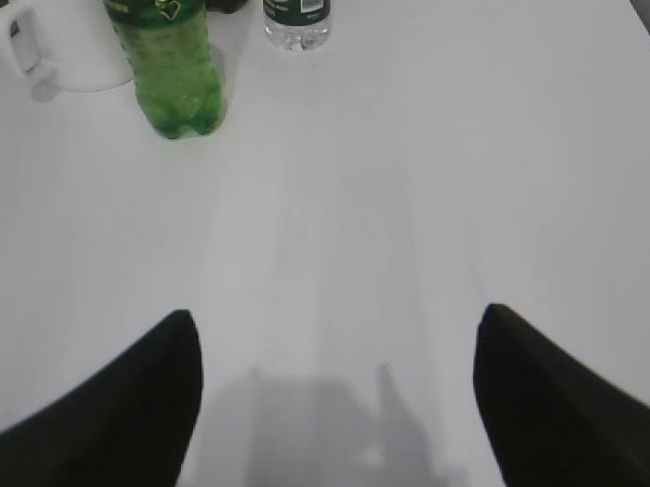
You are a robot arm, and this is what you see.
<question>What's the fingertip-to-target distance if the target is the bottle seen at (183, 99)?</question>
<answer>About 270 millimeters straight-line.</answer>
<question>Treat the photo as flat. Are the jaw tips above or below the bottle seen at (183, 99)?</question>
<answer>In the photo, the jaw tips are below the bottle seen at (183, 99).</answer>
